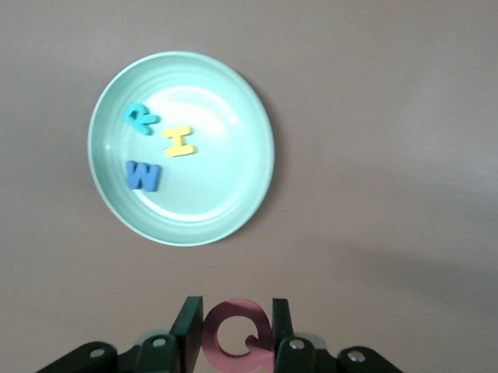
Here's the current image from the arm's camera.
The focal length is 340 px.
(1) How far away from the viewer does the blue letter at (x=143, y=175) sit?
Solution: 14.8 in
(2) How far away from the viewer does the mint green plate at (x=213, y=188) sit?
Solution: 14.6 in
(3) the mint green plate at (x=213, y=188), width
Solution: 7.9 in
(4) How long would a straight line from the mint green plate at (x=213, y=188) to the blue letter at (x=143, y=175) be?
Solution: 3.2 in
